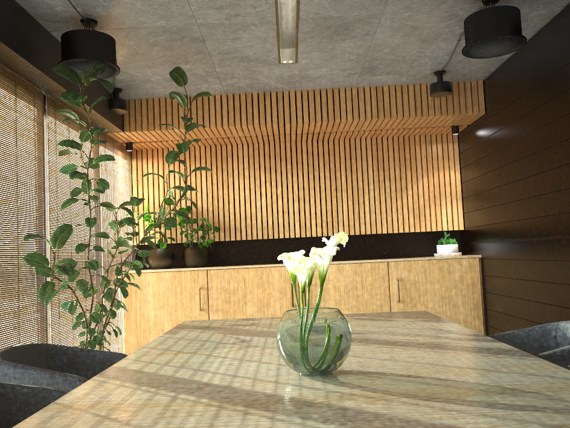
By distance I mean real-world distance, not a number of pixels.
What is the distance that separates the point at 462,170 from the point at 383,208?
1.27m

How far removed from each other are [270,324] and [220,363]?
4.07 feet

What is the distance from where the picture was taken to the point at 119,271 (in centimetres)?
529

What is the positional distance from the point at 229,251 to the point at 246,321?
4.30 metres

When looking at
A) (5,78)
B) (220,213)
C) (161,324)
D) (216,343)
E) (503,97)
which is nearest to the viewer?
(216,343)

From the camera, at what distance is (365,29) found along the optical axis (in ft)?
16.8

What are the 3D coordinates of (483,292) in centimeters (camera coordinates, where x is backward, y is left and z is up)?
(-722, -266, -105)

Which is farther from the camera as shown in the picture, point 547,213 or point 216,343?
point 547,213

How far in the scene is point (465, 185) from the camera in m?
7.75

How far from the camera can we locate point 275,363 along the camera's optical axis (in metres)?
2.28

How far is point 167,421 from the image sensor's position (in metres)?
1.52

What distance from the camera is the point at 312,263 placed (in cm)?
202

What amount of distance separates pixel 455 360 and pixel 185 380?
3.57ft

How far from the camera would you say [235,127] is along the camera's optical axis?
7124 mm

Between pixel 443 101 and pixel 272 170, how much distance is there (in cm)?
259

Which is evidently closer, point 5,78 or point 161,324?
point 5,78

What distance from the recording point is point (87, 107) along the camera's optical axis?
18.9 ft

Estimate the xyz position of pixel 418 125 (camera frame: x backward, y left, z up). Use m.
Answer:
(-7.32, -1.81, 1.20)

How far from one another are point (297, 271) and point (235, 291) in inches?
208

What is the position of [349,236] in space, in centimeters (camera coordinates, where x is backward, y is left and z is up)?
(-809, -98, -33)

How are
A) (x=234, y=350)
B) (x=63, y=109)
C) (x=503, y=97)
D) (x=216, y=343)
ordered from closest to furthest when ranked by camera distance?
(x=234, y=350) → (x=216, y=343) → (x=63, y=109) → (x=503, y=97)

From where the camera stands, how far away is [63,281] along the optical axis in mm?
4881

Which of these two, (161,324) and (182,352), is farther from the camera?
(161,324)
